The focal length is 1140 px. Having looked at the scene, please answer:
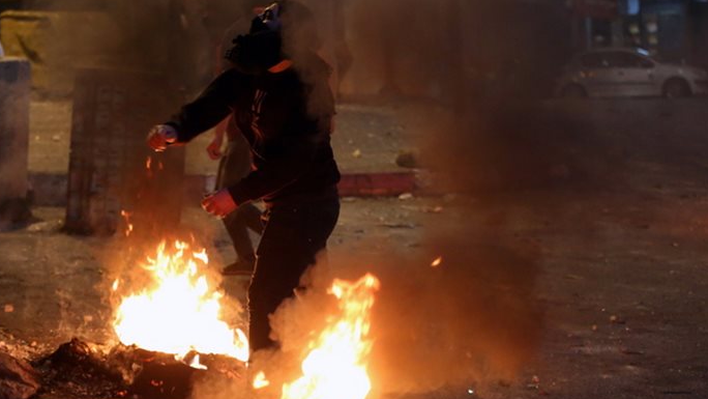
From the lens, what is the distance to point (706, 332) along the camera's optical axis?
7056 millimetres

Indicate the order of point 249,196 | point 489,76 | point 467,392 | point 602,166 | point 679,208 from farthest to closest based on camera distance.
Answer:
point 489,76, point 602,166, point 679,208, point 467,392, point 249,196

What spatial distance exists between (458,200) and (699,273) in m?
4.50

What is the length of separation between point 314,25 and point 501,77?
25.5m

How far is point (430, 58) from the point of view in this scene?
82.1ft

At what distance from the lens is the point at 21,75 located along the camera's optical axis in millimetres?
9827

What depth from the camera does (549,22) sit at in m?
34.2

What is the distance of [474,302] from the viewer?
7.82 meters

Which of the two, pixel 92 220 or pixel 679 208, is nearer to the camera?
pixel 92 220

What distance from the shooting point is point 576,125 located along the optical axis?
21.1m

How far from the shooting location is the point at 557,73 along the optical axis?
33.1 meters

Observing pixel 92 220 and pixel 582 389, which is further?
pixel 92 220

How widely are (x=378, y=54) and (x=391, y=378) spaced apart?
65.1ft

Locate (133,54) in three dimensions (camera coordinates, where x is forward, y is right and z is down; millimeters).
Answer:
(20381, -3979, -2610)

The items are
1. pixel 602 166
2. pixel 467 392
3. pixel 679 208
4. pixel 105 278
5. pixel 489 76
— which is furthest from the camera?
pixel 489 76

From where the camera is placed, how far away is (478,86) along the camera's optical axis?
25.9 metres

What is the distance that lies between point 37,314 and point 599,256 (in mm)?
5049

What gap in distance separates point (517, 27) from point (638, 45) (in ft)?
44.4

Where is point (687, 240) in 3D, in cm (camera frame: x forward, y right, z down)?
(1089, 313, 39)

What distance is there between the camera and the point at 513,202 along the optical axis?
43.4 feet

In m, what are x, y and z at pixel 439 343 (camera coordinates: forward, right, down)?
(6.56, 0.49, 0.82)

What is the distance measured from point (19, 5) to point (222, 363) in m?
17.1

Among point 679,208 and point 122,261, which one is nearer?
point 122,261
